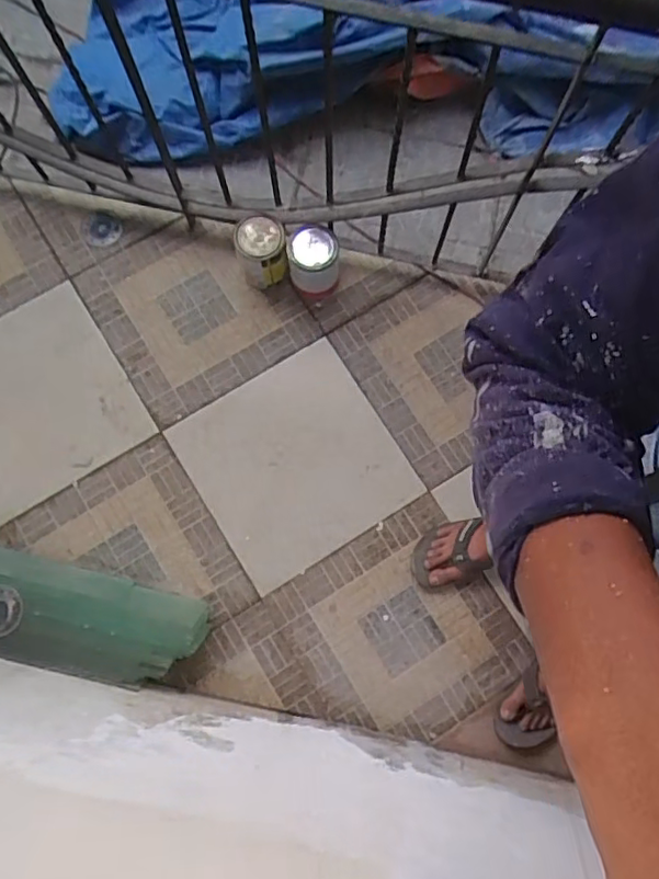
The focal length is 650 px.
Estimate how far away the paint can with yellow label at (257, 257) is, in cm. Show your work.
Edges: (260, 215), (260, 290)
Actual size ≈ 15.4 cm
Size in the image = 290 - 215 = 75 px
Distance = focal length * actual size / size in the image = 650 * 15.4 / 75 = 133.5 cm
